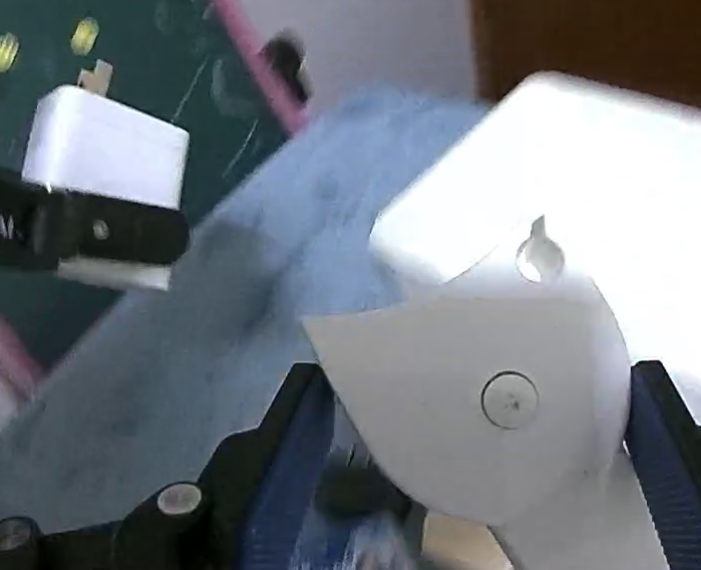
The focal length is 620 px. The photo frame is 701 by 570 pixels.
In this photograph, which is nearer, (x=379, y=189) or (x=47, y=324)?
(x=379, y=189)

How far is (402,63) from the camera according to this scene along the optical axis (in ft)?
4.655

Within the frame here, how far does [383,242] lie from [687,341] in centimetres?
22.7

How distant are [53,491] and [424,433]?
43.6cm

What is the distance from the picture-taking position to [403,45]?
140.2 centimetres

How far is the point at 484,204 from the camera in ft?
1.694

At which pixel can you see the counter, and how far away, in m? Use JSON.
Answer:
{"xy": [291, 209], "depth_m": 0.597}

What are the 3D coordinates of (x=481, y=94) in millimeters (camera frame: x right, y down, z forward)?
(377, -556, 1727)

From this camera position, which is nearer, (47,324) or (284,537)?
(284,537)

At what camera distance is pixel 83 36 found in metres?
0.642

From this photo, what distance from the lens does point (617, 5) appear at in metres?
1.255

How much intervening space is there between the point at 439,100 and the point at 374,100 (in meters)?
0.079

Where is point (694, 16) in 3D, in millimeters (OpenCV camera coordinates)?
(755, -599, 1136)

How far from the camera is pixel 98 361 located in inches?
20.39

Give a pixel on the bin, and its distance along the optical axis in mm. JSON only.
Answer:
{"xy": [672, 189], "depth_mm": 479}

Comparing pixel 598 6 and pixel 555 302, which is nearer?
pixel 555 302

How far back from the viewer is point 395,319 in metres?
0.109

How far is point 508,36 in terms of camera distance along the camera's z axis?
1526mm

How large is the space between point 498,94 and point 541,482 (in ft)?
5.688

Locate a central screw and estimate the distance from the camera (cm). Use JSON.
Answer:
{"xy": [501, 389], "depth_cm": 10.2}

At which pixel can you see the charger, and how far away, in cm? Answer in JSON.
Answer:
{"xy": [105, 149], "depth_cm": 17.6}
